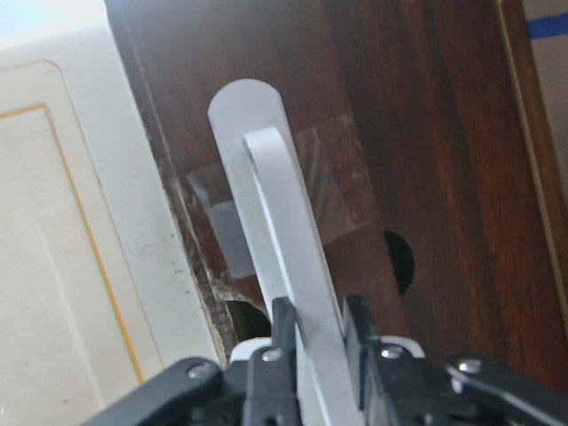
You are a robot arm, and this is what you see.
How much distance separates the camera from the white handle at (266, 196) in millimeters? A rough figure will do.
151 mm
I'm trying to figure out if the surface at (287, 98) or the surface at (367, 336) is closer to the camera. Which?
The surface at (367, 336)
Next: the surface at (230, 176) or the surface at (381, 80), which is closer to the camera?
The surface at (230, 176)
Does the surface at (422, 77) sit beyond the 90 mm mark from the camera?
Yes
